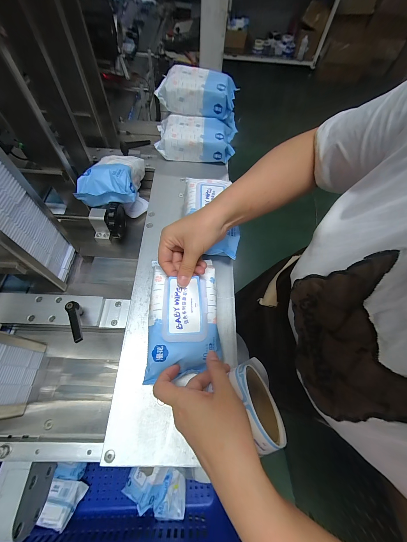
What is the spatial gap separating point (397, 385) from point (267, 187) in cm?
25.4

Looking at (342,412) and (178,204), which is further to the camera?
(178,204)

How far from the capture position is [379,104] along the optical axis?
0.230m

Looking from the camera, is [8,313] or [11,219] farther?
[8,313]

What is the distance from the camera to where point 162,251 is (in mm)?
303

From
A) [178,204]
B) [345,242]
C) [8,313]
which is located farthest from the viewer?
[178,204]

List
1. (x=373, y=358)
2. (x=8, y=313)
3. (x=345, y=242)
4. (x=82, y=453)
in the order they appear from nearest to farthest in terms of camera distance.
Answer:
1. (x=373, y=358)
2. (x=345, y=242)
3. (x=82, y=453)
4. (x=8, y=313)

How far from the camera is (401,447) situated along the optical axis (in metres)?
0.162

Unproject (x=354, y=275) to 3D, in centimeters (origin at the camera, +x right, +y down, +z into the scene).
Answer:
(13.9, 0.4, 20.0)

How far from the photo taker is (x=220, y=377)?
0.236 meters

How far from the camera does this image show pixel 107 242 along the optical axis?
0.500 meters

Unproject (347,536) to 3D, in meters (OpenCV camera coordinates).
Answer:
(0.414, 0.765, 0.626)

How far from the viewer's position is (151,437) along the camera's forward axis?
0.937ft

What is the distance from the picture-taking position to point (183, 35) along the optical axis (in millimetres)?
989

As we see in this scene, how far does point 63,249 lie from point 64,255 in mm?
13

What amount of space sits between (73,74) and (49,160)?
201 mm

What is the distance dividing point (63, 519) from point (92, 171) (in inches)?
35.61

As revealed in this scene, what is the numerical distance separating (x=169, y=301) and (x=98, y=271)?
0.221m

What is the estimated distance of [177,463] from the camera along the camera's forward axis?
27.3cm

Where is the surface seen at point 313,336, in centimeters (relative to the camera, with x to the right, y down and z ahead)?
(11.7, 7.0, 23.1)

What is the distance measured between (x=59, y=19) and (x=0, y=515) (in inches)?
29.34

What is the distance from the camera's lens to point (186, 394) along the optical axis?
224 mm

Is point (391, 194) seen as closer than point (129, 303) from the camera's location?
Yes
